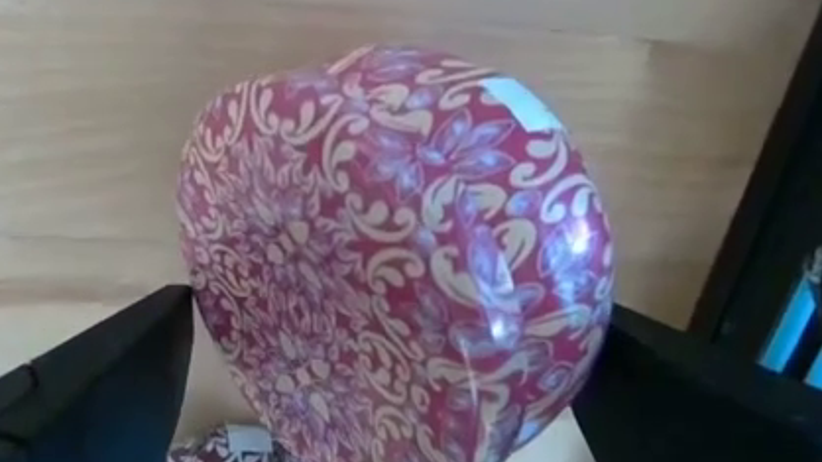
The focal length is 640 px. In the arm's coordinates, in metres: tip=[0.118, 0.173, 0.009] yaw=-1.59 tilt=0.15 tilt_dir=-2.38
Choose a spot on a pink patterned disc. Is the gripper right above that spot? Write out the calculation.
Pink patterned disc: pixel (398, 250)
Spot straight below the gripper: (381, 314)
Offset right in the image: about -0.005 m, after correcting for the viewing angle (in raw pixels, the point is right of the landing spot)
Offset up in the image: about 0.027 m
Image right, in the arm's axes = (cos(yaw), sin(yaw)) = (cos(-1.59), sin(-1.59)) = (-0.019, -1.000)
Image up, in the arm's axes = (-sin(yaw), cos(yaw)) = (1.000, -0.019)
Move = offset right * image right + offset up * image up = -0.005 * (-0.019, -1.000) + 0.027 * (1.000, -0.019) = (0.027, 0.004) m
Target = tip + move = (0.118, 0.173) + (0.027, 0.004) = (0.145, 0.177) m
Length of the move = sqrt(0.027^2 + 0.004^2) = 0.027 m
Lined up (within 0.02 m)? 0.027 >= 0.02, so no
